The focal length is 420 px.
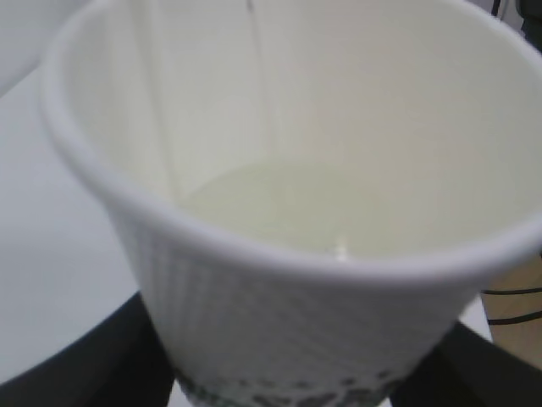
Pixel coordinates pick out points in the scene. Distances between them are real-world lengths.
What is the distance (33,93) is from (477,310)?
596mm

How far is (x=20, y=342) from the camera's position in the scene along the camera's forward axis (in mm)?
298

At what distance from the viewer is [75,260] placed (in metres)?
0.353

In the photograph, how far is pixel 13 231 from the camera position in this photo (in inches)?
15.05

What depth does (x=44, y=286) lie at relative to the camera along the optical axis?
0.335 meters

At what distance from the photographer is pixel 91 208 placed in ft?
1.319

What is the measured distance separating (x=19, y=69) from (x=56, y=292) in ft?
1.422

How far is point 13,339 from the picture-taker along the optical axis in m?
0.300

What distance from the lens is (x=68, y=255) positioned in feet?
1.172

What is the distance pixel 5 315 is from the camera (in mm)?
316

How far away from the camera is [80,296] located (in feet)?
1.068

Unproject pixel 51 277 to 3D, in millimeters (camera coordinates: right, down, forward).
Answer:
(-178, 71, 340)

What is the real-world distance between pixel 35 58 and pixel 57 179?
30.4 centimetres

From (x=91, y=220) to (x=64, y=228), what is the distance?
0.90 inches

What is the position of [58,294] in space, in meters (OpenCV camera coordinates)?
(-0.165, 0.082, 0.328)

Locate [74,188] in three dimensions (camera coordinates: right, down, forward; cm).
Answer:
(-19.9, -0.1, 42.5)
